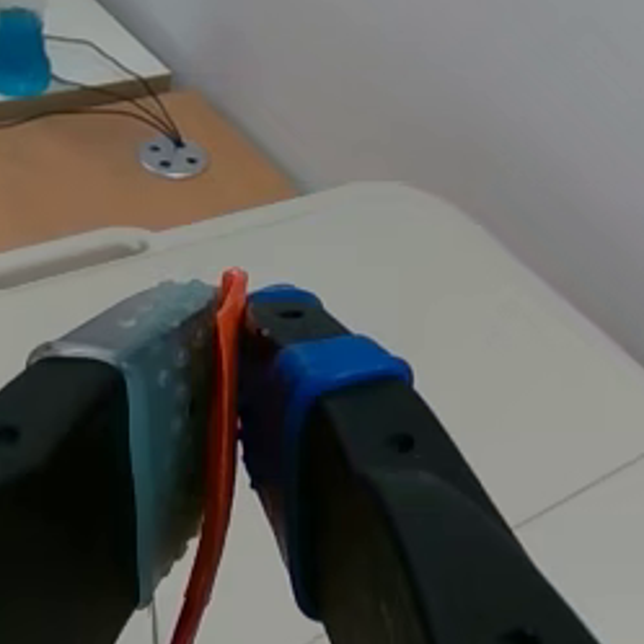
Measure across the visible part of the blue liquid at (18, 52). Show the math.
Physical span ≈ 8.8 cm
Opposite edges: (18, 9), (18, 94)
Span in the image = 94 − 9 = 85 px
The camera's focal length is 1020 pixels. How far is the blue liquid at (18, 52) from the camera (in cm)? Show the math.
Distance from the camera = focal length × physical span ÷ span in the image = 1020 × 8.8 ÷ 85 = 105.6 cm
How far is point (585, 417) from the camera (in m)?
0.58
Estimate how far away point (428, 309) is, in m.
0.62
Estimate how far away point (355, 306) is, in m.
0.61
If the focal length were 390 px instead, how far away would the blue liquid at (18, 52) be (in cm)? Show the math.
Distance from the camera = focal length × physical span ÷ span in the image = 390 × 8.8 ÷ 85 = 40.4 cm
